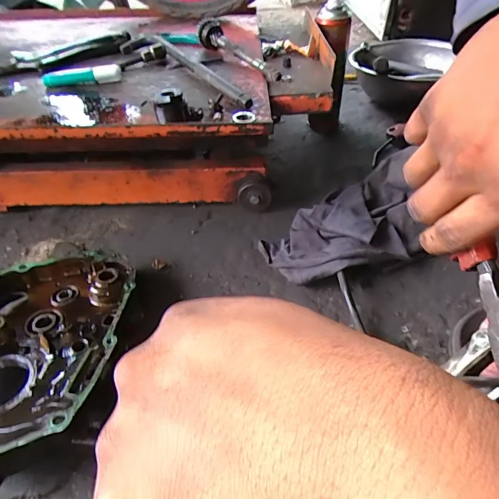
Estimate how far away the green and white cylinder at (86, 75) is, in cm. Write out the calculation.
Edges: (42, 81), (122, 72)
Real size ~ 11.1 cm
Size in pixels = sqrt((122 - 42)**2 + (81 - 72)**2) = 81 px
Focal length ~ 370 px
Depth = focal length * real size / size in pixels = 370 * 11.1 / 81 = 50.7 cm
